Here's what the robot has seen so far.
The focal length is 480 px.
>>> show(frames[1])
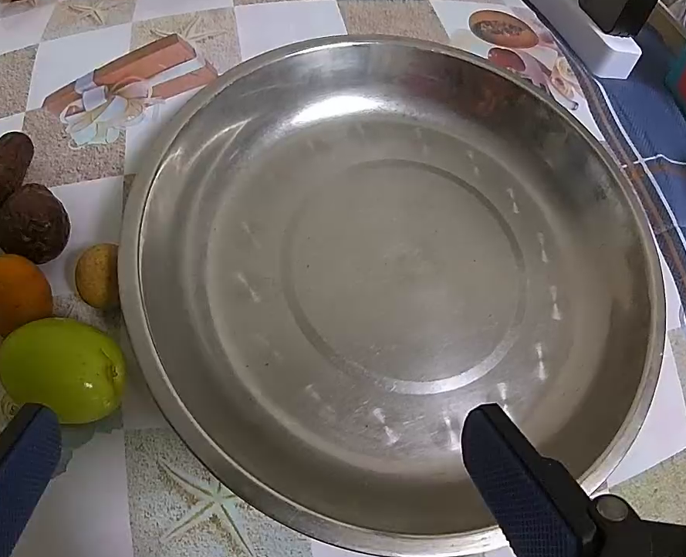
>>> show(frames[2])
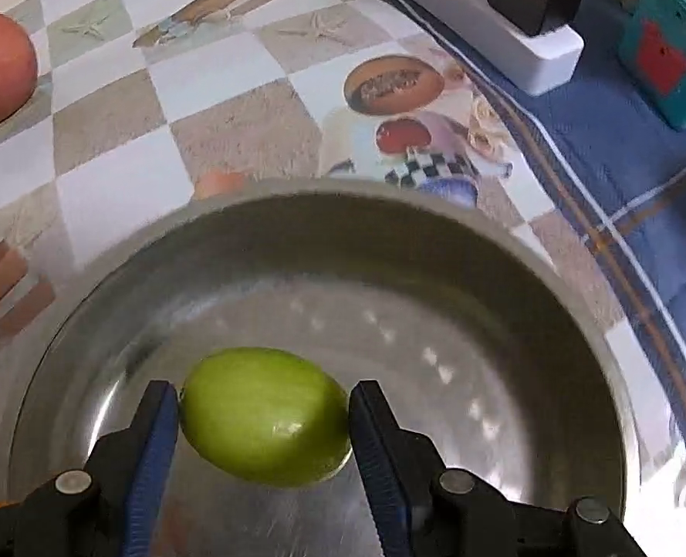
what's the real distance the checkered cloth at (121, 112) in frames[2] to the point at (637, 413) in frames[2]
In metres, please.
0.292 m
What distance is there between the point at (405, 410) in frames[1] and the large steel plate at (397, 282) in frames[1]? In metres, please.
0.054 m
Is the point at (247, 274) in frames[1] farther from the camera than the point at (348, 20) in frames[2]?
no
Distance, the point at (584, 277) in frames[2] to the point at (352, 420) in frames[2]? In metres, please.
0.137 m
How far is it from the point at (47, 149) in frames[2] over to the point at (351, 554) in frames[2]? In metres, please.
0.249 m
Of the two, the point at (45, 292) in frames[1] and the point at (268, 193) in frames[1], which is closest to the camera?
the point at (45, 292) in frames[1]
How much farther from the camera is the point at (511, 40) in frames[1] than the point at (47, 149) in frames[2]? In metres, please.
0.057 m
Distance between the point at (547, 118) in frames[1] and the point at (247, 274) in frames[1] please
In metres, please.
0.172 m
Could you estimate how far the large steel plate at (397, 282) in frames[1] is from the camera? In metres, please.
0.201 m
